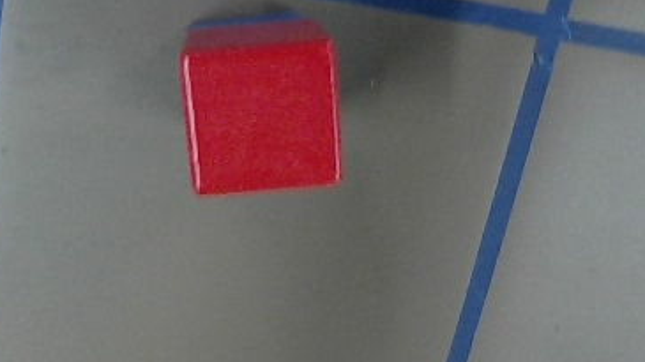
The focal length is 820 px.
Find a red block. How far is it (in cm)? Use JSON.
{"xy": [257, 76], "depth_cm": 26.9}
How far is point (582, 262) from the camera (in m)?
0.383
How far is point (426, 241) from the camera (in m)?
0.378
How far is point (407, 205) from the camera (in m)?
0.373
